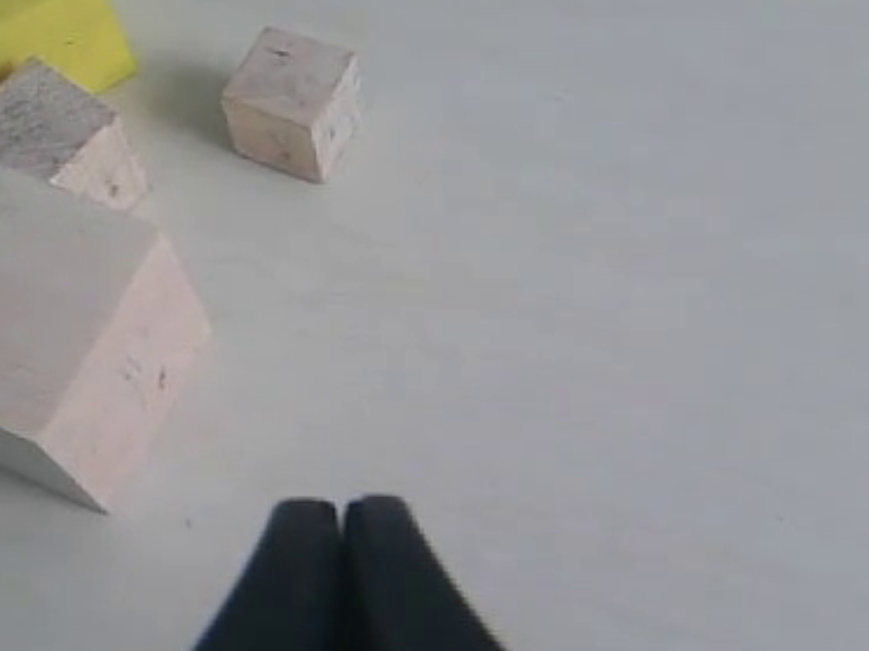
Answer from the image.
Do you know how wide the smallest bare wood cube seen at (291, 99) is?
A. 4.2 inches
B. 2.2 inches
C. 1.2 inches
B
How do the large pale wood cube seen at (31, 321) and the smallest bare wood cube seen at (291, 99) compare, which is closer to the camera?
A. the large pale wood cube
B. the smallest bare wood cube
A
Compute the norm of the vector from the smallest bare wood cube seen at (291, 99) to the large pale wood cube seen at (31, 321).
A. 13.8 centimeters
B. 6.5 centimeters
A
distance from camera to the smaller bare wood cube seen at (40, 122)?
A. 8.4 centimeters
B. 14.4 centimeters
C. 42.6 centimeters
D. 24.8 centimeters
C
